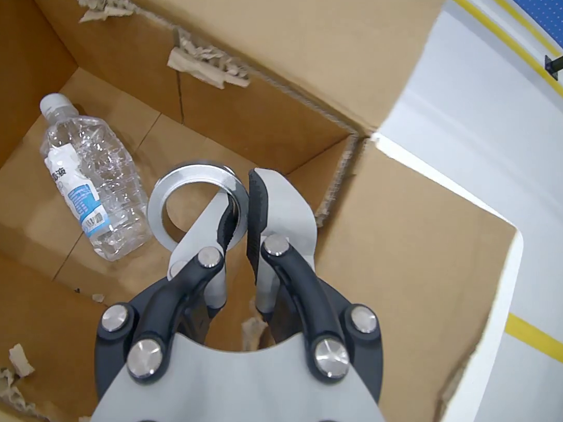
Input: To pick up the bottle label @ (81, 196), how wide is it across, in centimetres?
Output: 2.9 cm.
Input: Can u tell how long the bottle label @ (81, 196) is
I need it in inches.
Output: 3.7 in.
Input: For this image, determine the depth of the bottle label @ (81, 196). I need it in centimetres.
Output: 22.7 cm.
